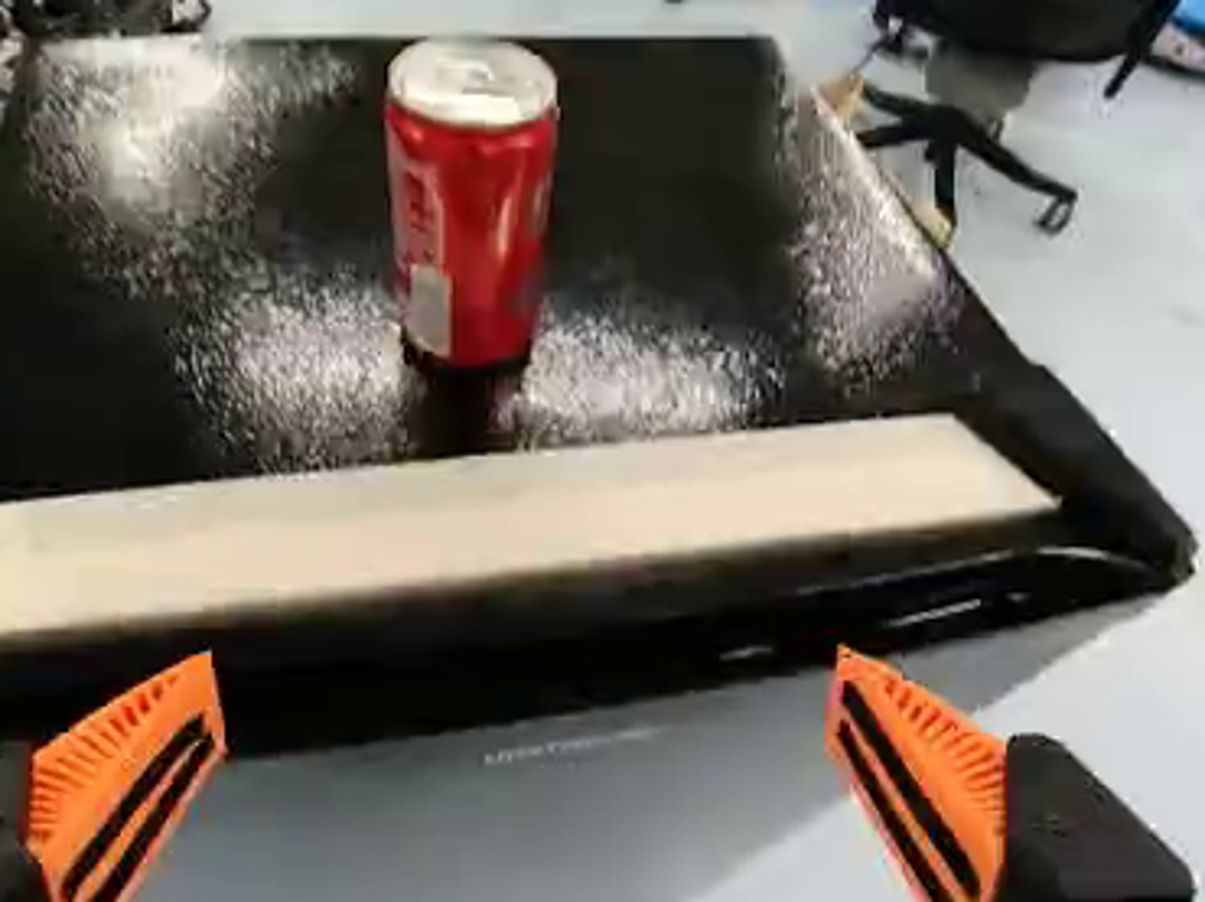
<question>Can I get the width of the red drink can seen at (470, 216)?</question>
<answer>5.7 cm</answer>
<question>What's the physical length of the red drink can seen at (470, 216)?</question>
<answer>11.8 cm</answer>
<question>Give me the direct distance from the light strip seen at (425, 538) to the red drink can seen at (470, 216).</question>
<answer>11.6 cm</answer>
